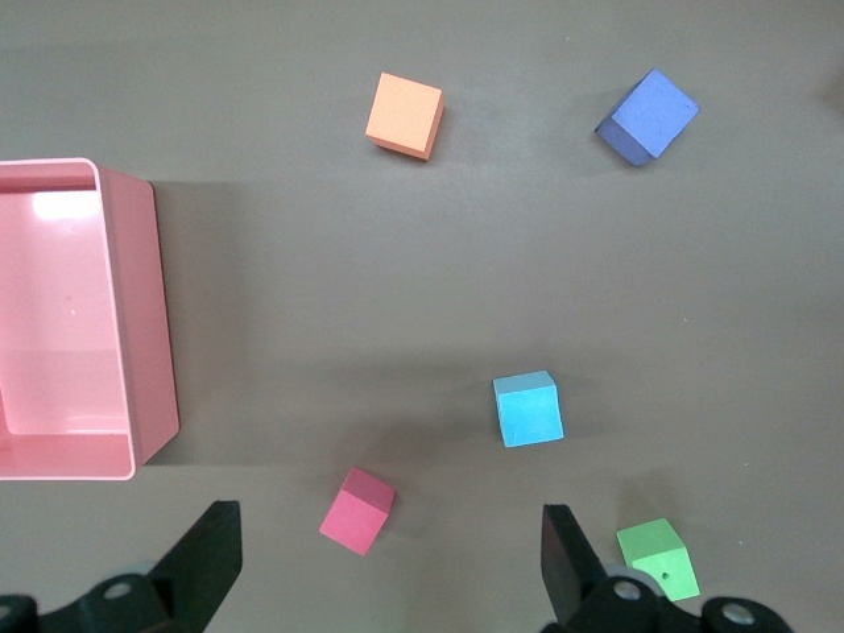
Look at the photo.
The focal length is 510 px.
> Quick one: left or right to back the gripper off from the pink-red cube at (359, 513)?
right
> Is the hand placed to the left of the light blue block at (525, 398)?
yes
> To be placed on the light blue block at (525, 398), does the pink-red cube at (359, 513) have to go down or up in the frame?
up
> If the gripper moves 60 centimetres forward, will its fingertips overshoot the pink-red cube at (359, 513)?
yes
